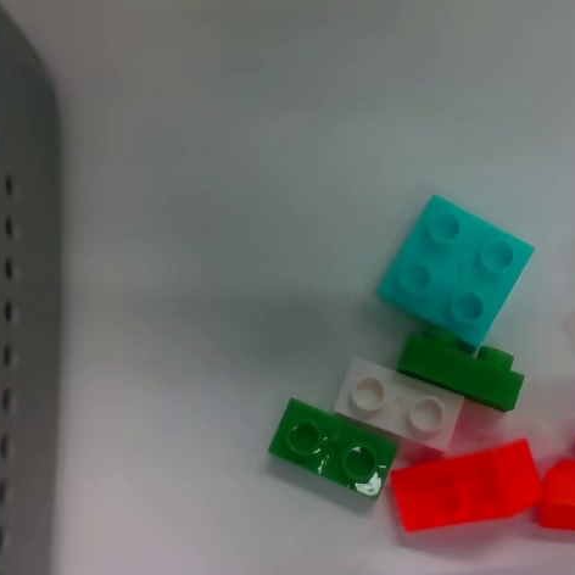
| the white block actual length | 3.0 cm. |
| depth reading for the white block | 18.9 cm. |
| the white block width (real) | 1.5 cm. |
